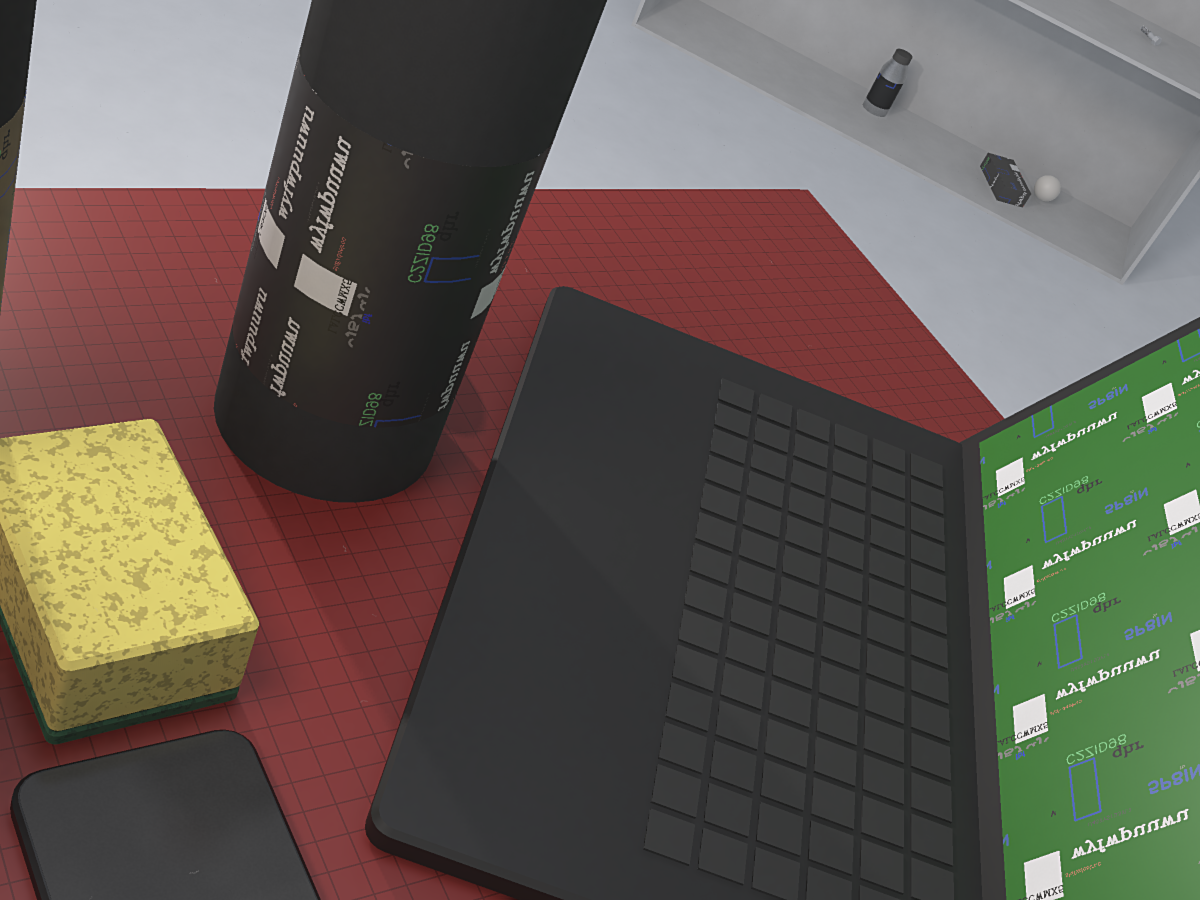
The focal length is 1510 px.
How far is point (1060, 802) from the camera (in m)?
0.526
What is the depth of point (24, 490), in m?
0.470
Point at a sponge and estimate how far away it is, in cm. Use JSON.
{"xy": [114, 582], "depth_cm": 45.7}
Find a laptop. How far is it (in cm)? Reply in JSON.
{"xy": [811, 639], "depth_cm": 58.4}
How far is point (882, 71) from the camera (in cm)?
249.8
